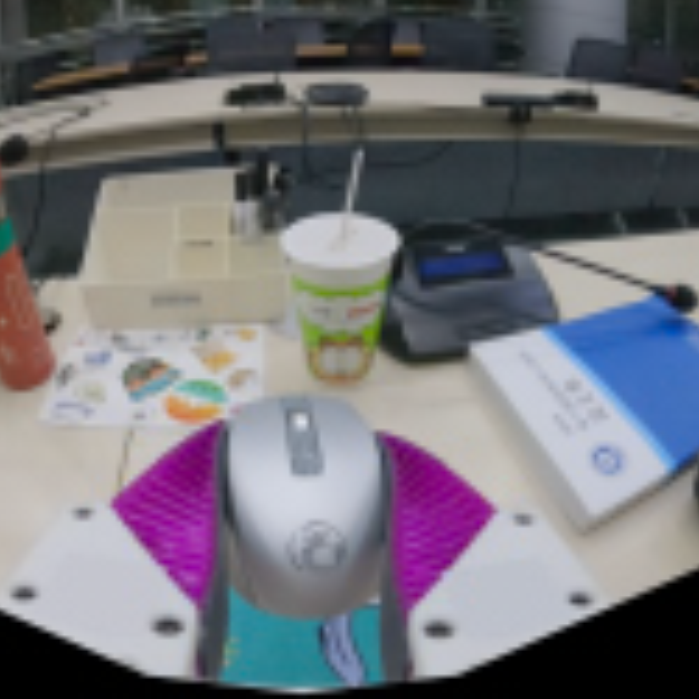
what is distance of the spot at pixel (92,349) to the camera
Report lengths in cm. Around 45.9 centimetres.
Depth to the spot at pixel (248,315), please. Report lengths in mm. Around 501 millimetres.
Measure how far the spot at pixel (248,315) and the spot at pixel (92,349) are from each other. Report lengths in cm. Around 17.1 centimetres.
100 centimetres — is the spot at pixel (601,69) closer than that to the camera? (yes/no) No.
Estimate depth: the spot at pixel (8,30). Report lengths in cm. Around 311.1 centimetres.
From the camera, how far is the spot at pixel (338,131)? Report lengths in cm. Around 140.4 centimetres.
